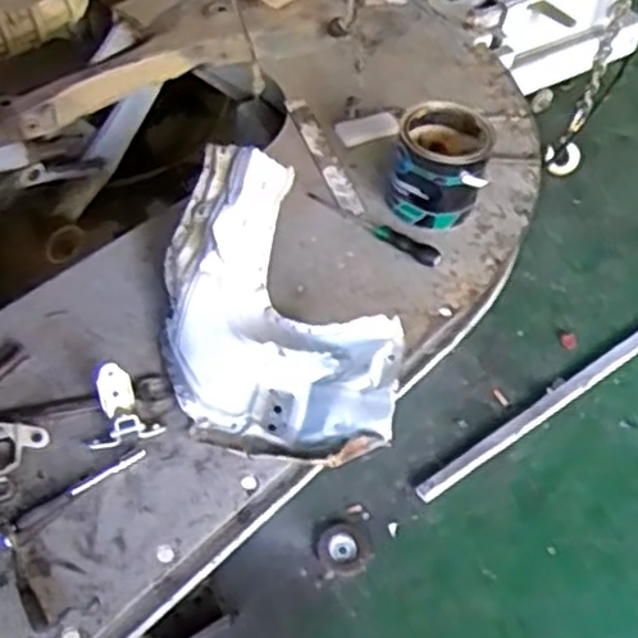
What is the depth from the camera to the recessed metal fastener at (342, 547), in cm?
160.1
